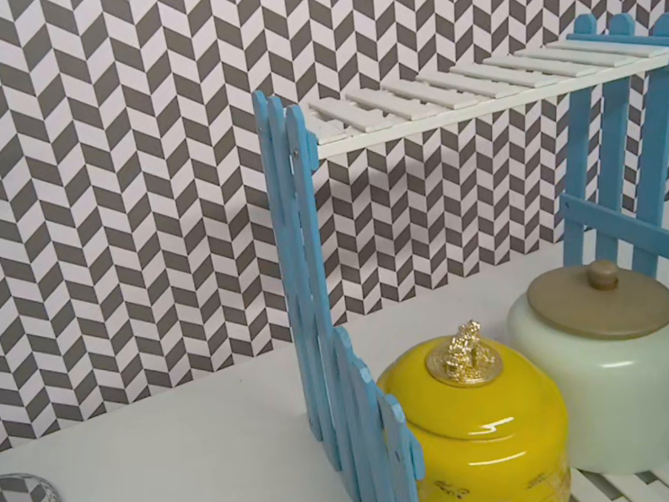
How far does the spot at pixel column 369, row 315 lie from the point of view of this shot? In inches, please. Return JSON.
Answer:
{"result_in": 26.8}
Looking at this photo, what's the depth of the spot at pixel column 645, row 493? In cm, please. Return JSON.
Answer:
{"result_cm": 44.3}
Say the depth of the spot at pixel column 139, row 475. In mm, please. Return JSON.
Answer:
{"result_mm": 489}
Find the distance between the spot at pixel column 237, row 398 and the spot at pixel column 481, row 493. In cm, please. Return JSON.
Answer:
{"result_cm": 27.4}
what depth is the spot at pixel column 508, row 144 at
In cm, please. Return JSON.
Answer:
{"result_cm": 74.5}
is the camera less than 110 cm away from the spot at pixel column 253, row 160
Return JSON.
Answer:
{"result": true}
